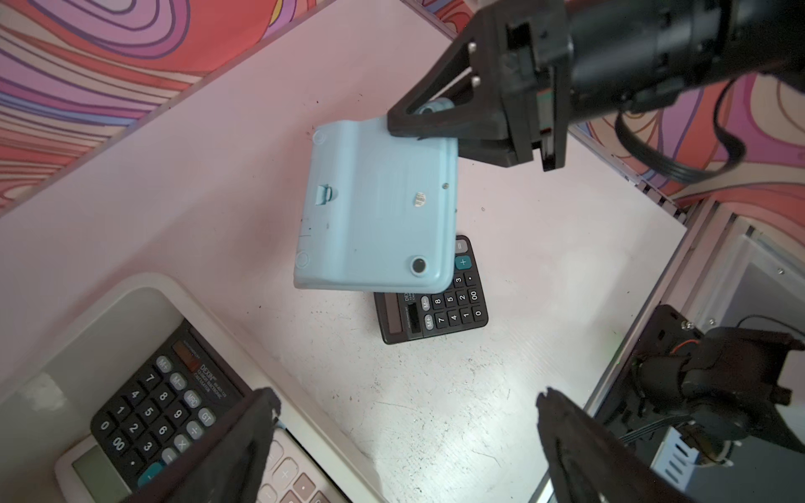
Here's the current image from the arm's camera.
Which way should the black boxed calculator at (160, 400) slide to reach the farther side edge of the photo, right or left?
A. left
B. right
B
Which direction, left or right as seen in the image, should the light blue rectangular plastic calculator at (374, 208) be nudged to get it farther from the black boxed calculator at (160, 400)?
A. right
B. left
A
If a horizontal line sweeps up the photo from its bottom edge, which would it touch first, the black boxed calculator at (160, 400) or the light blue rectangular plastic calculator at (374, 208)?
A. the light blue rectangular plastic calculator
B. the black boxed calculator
B
